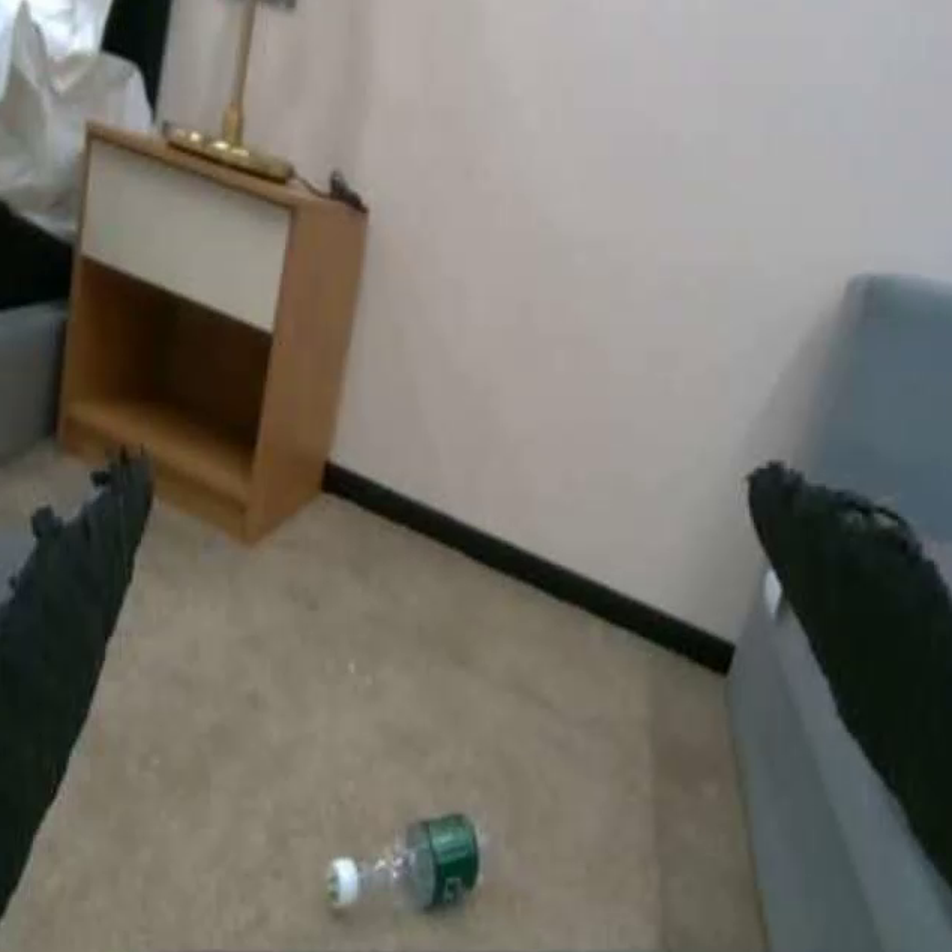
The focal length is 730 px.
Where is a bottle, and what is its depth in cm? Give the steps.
Pixel: (409, 864)
Opposite edges: (329, 862), (481, 862)
Size in the image = 481 - 329 = 152 px
True size ≈ 15.3 cm
Distance from the camera = focal length × true size / size in the image = 730 × 15.3 / 152 = 73.5 cm
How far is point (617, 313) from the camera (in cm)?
131.4
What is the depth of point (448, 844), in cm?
71.4
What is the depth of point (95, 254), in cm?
122.0
